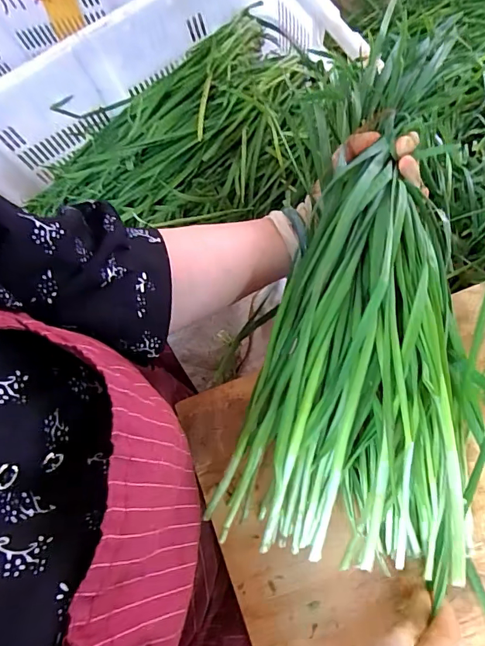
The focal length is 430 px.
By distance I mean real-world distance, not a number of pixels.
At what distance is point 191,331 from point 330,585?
27.4 cm

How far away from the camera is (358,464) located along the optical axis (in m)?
0.328

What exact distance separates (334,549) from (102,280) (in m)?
0.271

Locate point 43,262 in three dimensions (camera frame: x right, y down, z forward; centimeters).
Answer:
(-10.9, -3.1, 26.2)

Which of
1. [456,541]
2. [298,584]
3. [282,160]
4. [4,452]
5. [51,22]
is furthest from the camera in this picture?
[51,22]

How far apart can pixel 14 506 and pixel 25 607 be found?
0.151ft

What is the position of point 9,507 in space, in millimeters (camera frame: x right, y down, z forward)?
(-105, 87, 205)

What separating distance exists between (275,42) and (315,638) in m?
0.915

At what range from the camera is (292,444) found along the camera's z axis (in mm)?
278

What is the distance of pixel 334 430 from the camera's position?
0.287 metres

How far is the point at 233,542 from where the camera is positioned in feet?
1.146

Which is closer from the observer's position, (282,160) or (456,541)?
(456,541)

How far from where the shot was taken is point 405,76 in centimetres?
41.5

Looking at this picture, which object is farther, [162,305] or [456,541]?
[162,305]

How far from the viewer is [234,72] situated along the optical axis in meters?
0.790

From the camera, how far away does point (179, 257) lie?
36.2 cm

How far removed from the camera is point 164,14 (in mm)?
754

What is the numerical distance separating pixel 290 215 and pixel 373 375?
186mm

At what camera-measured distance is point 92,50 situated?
748mm

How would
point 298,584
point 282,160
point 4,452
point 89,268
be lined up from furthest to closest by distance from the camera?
point 282,160 → point 298,584 → point 89,268 → point 4,452

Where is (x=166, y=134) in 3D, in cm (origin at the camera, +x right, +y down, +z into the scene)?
(-11.7, -30.4, 76.9)

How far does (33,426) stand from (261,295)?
280mm

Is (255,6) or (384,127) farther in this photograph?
(255,6)
